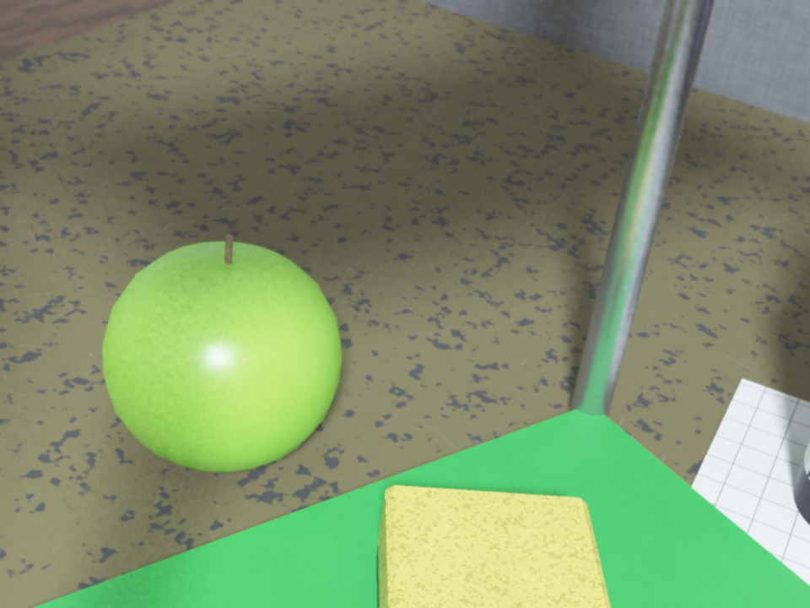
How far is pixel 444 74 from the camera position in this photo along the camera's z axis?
78.1cm

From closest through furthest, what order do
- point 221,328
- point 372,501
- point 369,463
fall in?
point 221,328 → point 372,501 → point 369,463

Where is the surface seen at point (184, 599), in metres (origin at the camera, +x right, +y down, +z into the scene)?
(-0.067, 0.090, 0.380)

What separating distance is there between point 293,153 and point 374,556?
12.15 inches

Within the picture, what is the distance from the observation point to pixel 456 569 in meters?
0.361

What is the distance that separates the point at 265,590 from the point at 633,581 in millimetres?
120

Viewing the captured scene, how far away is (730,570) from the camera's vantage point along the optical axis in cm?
41.9

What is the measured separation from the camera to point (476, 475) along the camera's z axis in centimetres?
44.6

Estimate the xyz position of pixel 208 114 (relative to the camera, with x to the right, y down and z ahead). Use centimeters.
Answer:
(-10.9, -10.5, 69.2)

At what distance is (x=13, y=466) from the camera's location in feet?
1.420

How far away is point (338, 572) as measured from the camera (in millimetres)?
397

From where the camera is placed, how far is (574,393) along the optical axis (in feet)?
1.599

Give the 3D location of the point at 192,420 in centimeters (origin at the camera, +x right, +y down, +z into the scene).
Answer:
(-6.8, 3.7, 40.1)

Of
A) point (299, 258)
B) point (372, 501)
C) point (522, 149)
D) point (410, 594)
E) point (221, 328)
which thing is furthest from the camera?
point (522, 149)

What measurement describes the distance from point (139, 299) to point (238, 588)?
10.0cm

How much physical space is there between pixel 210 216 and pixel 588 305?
18.4 cm

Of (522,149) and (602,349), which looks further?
(522,149)

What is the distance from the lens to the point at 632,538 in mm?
427

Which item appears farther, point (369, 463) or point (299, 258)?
point (299, 258)

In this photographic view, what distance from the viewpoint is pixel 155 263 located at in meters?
0.425

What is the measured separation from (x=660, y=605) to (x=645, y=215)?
0.133m

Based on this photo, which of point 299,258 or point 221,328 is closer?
point 221,328

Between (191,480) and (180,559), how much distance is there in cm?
4.8
